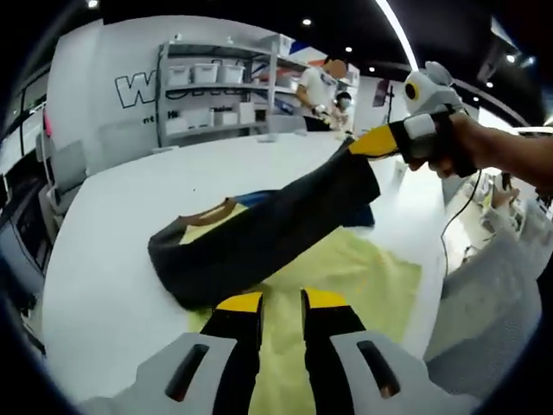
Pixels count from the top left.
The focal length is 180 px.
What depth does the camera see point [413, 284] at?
It's roughly 23.0 cm from the lens.
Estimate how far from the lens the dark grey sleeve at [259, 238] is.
Close to 18.0 cm.
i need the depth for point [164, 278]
It's about 19.6 cm away.
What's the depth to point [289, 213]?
Maybe 17.8 cm.
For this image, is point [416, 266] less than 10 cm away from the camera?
no
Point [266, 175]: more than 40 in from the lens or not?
no
